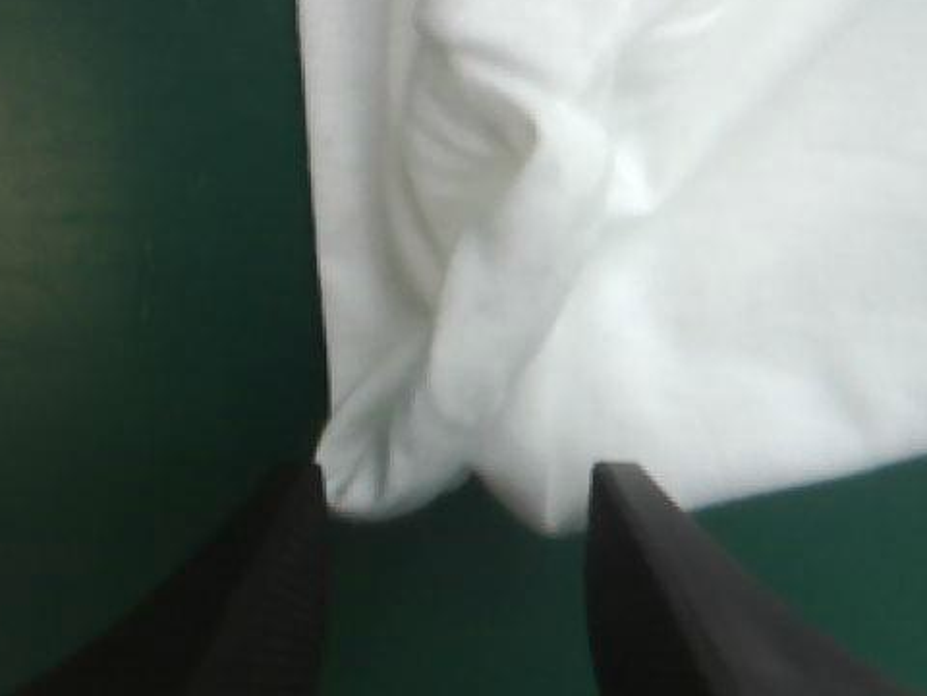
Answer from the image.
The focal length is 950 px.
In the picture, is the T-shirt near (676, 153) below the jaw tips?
no
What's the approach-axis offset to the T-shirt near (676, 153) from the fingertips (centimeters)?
3.3 centimeters
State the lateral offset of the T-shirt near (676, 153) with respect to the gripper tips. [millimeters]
right by 30 millimeters
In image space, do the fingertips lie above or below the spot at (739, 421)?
below
